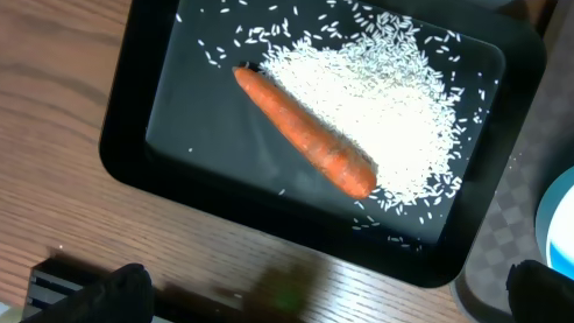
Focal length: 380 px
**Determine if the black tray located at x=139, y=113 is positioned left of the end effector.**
yep

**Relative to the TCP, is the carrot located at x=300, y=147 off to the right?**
nope

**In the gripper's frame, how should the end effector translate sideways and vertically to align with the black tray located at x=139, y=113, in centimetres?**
left 14.6 centimetres, down 3.2 centimetres

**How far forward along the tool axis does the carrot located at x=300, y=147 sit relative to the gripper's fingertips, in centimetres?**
17.4 centimetres

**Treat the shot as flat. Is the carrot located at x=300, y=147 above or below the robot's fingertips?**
above

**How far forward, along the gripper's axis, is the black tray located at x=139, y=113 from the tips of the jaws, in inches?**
8.0 inches

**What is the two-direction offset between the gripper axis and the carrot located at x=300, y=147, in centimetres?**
left 1.9 centimetres, down 4.7 centimetres

